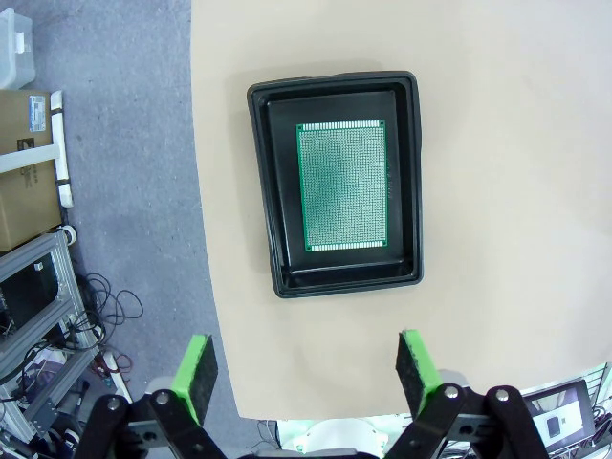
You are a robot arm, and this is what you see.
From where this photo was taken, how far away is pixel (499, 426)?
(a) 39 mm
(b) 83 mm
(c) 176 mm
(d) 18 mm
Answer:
(b)
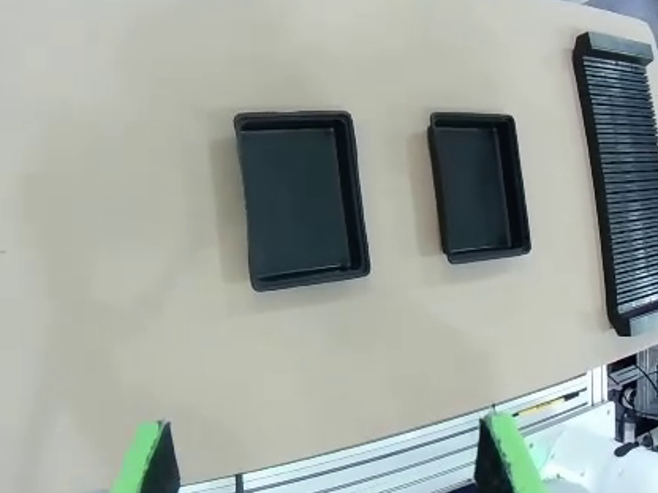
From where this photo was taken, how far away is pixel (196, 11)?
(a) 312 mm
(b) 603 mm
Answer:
(b)
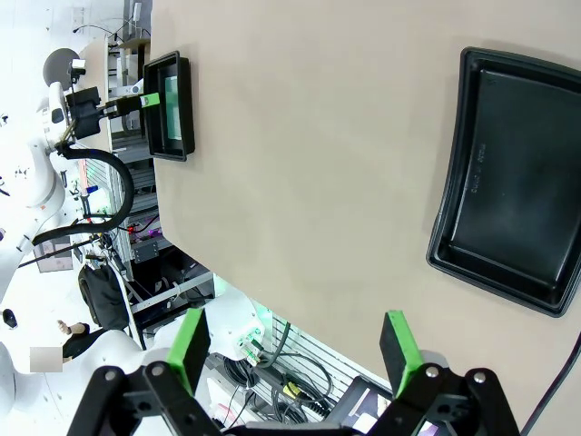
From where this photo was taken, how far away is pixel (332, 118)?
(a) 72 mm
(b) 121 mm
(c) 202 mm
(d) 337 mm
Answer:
(d)
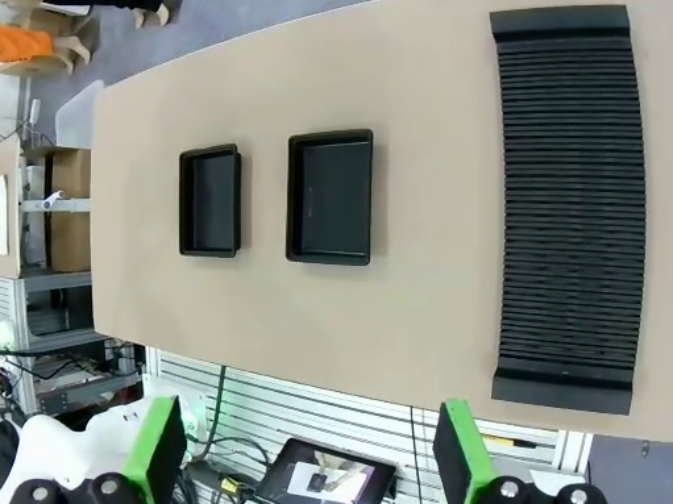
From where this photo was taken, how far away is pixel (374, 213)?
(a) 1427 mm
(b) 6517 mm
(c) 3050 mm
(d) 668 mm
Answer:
(d)
